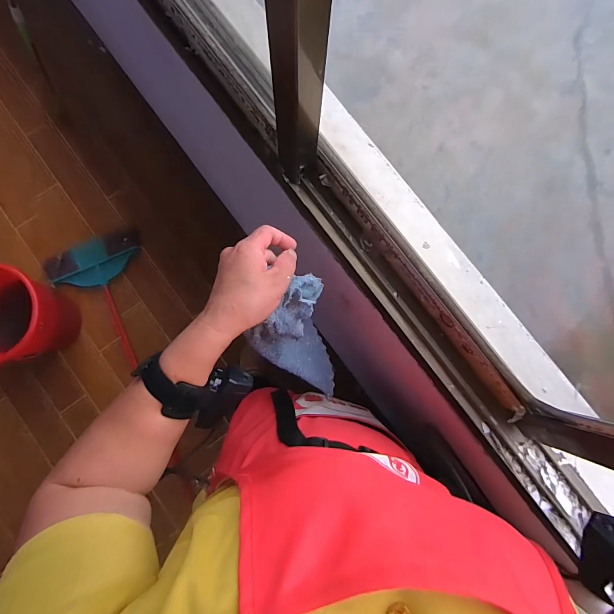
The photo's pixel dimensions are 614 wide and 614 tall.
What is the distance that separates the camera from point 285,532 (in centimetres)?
20.2

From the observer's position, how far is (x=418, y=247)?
17.51 inches

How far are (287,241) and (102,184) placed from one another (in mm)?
1345

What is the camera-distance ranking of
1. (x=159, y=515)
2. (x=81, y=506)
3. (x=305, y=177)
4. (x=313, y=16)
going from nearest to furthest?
(x=313, y=16) → (x=81, y=506) → (x=159, y=515) → (x=305, y=177)

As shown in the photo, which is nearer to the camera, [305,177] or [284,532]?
[284,532]

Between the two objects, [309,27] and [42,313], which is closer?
[309,27]

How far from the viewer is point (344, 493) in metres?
0.22

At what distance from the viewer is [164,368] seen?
299 millimetres

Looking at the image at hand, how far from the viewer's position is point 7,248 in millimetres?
1329

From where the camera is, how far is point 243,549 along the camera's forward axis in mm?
197

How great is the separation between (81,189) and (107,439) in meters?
1.46

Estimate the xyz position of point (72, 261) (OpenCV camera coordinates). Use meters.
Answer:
(-0.884, -0.171, 1.281)

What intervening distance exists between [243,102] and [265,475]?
1.333ft

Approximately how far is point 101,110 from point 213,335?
1.63 meters

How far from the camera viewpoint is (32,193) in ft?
4.45

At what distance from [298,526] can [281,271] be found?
0.683 ft

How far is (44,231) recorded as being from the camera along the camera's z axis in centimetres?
136.0

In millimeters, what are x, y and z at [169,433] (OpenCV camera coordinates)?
(-128, 118, 315)

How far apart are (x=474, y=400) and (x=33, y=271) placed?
159.8 cm

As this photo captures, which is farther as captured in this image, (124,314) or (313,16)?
(124,314)

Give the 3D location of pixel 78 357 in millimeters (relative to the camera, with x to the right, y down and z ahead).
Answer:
(-877, 196, 1306)

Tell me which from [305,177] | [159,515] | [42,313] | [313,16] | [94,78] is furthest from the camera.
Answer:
[94,78]

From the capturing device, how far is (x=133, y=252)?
1331 mm
